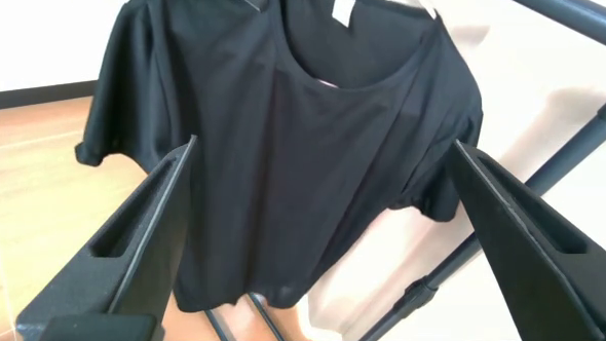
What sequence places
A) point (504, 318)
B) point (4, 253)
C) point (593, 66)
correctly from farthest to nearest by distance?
point (4, 253), point (504, 318), point (593, 66)

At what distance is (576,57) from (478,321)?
551mm

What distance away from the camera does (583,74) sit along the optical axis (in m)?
0.44

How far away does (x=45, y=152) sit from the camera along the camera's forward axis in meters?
1.40

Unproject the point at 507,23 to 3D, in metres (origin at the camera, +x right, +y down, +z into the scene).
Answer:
(0.314, -0.226, 0.499)

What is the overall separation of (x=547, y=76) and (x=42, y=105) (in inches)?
78.20

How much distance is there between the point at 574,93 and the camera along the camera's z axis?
0.46 metres

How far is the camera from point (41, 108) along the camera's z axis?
1567 millimetres

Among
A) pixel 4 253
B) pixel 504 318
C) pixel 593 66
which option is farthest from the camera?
pixel 4 253

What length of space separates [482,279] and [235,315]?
856 mm

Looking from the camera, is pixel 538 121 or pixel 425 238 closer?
pixel 538 121

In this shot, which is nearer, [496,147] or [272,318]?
[496,147]

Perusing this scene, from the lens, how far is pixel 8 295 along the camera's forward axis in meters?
1.00

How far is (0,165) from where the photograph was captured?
4.221ft

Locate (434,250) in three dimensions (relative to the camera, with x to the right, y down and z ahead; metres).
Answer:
(0.282, 0.170, 0.709)

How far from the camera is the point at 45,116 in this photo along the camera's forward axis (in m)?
1.54

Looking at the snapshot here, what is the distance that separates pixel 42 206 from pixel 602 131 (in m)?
1.57

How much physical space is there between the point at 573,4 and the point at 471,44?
179 millimetres

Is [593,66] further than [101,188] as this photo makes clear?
No

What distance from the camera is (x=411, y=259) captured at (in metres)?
0.79

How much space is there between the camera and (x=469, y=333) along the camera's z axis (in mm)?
746

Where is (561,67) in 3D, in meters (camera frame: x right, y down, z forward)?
(0.366, -0.146, 0.462)

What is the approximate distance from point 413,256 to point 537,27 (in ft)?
1.70
